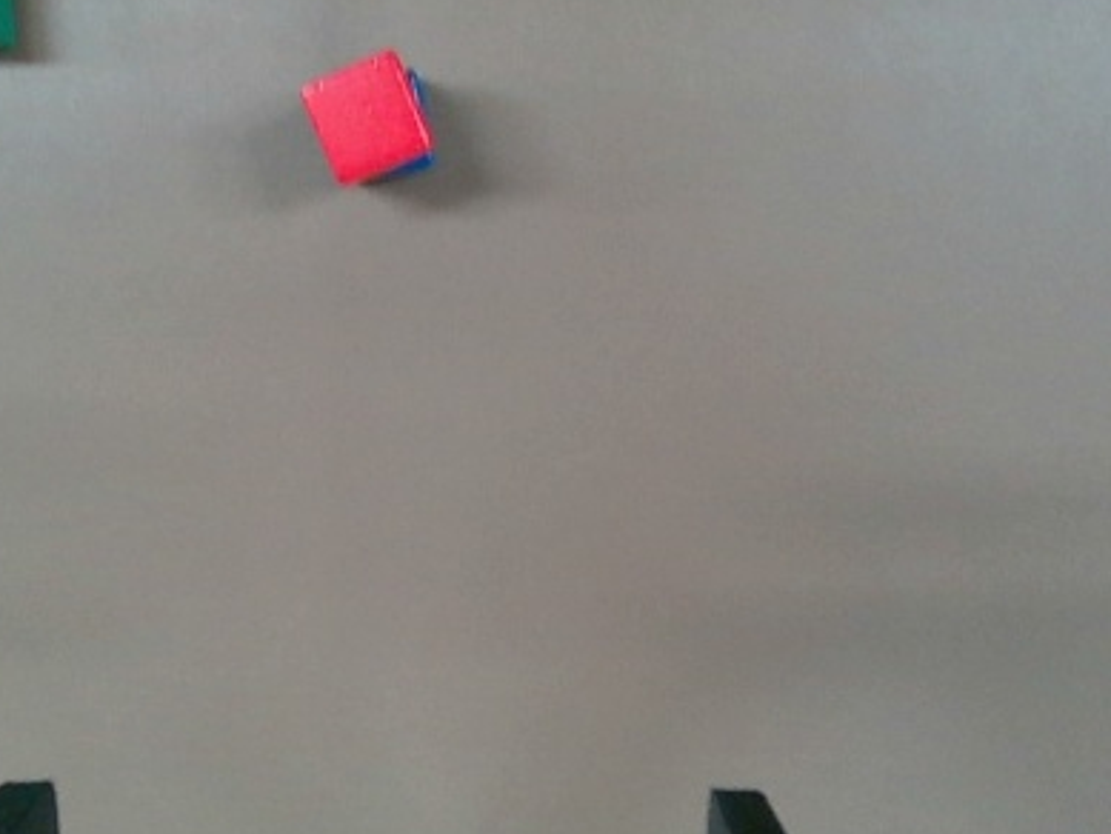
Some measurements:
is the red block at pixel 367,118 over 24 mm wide Yes
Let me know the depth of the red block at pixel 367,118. Its depth is about 533 mm.
